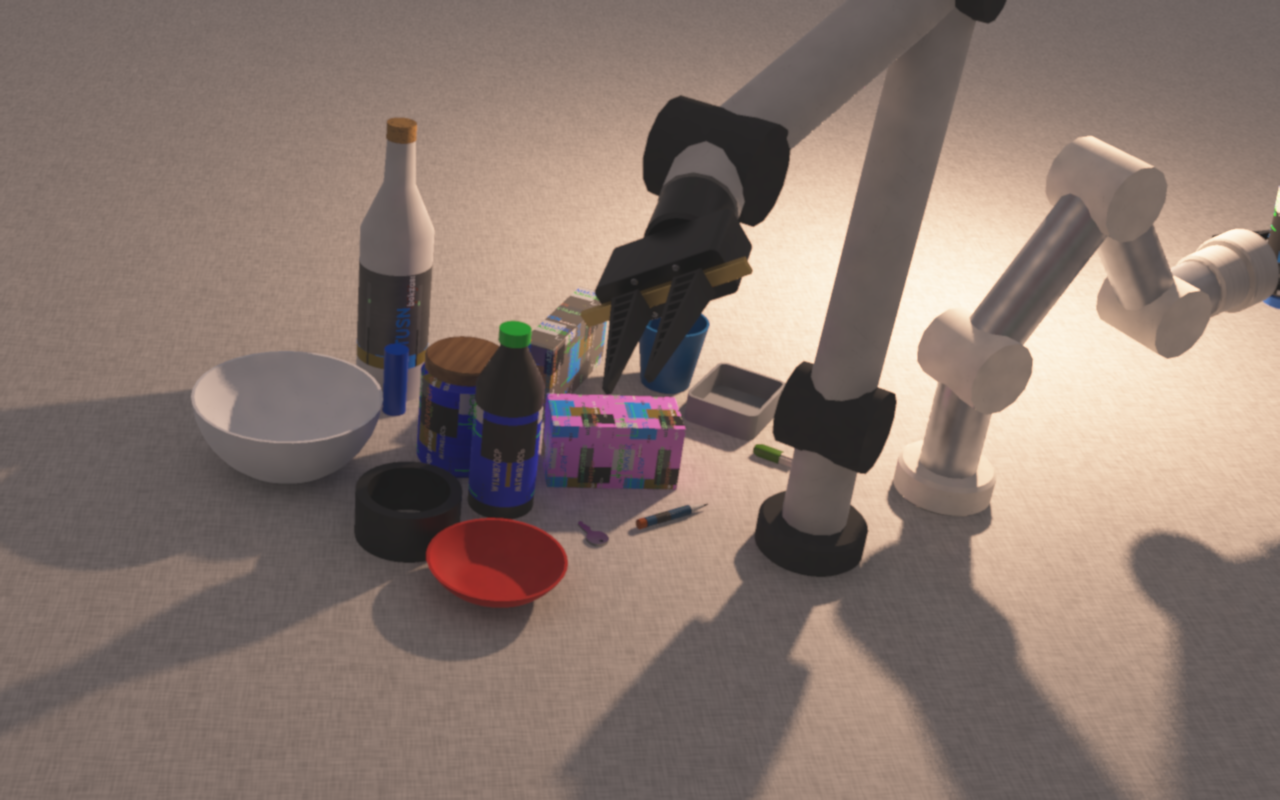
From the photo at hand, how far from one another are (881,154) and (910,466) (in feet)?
1.302

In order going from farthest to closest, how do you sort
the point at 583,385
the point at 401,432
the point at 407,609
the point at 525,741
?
the point at 583,385, the point at 401,432, the point at 407,609, the point at 525,741

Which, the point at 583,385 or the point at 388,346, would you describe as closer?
the point at 388,346

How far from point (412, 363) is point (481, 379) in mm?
229

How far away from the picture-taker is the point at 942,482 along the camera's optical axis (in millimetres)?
1542

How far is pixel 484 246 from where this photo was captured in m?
2.009

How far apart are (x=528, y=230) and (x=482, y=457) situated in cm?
70.8

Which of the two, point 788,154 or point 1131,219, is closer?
point 788,154

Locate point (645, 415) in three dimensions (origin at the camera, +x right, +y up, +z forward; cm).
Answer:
(0.6, -1.6, 151.6)

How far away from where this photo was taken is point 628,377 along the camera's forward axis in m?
1.735

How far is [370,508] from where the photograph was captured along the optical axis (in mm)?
1358

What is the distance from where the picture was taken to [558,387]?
1632 millimetres

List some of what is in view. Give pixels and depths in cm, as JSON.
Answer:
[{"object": "bowl", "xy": [287, 413], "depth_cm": 154.1}]

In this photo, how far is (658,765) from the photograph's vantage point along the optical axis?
3.876ft

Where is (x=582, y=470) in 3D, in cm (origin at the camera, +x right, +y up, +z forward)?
(-5.7, -7.0, 150.7)

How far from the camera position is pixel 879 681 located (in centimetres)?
130.5

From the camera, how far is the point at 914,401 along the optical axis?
1.766 meters

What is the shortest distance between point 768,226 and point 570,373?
2.074 feet
